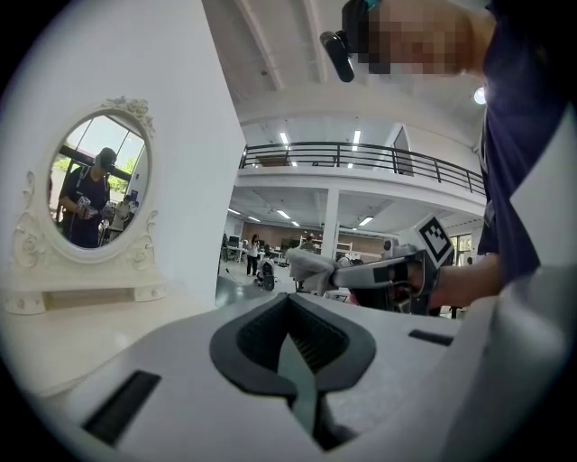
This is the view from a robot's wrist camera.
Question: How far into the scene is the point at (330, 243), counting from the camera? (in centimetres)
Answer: Close to 262 centimetres.

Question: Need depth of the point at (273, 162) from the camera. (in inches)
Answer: It's roughly 137 inches from the lens.

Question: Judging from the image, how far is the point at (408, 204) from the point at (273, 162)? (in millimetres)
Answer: approx 3608 millimetres

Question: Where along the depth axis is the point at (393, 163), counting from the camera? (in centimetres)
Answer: It's about 252 centimetres away.

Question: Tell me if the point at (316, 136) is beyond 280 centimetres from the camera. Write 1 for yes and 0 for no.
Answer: 1

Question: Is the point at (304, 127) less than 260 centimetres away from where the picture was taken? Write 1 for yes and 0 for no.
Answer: 0

